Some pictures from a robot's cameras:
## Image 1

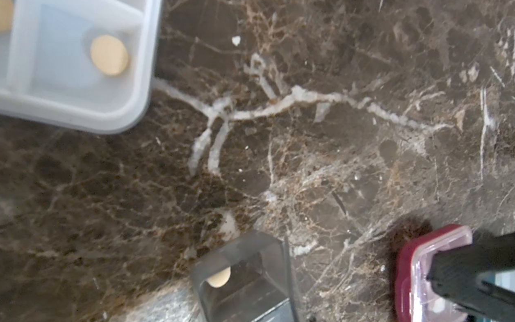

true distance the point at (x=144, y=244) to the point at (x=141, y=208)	14 millimetres
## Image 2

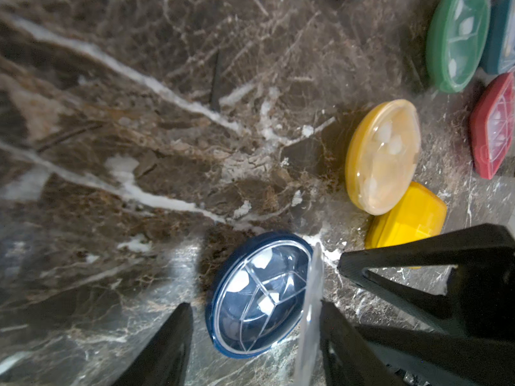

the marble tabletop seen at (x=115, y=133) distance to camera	82 millimetres
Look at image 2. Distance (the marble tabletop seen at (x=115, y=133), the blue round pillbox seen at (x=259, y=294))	110 millimetres
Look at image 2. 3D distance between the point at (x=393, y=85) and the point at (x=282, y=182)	116 millimetres
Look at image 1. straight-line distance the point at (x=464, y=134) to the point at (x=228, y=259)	210 millimetres
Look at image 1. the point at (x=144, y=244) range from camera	106 millimetres
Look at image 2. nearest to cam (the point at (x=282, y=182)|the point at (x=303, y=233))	The point at (x=282, y=182)
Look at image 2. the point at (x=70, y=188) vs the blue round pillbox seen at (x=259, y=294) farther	The blue round pillbox seen at (x=259, y=294)
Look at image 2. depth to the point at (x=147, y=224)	96 millimetres
